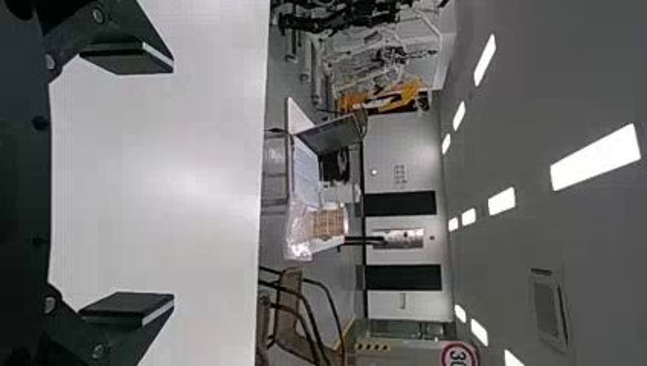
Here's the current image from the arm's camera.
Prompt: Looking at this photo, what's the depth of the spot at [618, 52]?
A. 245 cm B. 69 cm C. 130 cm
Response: A.

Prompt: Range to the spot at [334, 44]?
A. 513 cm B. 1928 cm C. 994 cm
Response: A.

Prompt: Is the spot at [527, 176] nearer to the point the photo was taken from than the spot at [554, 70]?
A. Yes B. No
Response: B.

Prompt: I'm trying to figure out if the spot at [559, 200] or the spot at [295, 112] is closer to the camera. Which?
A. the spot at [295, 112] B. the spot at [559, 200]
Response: A.

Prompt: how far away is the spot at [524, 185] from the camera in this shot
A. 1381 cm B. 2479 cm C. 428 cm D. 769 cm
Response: C.

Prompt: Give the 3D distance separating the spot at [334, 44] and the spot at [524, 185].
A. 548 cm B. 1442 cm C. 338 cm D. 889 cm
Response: C.

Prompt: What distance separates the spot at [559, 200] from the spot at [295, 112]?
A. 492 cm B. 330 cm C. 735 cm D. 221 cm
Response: B.

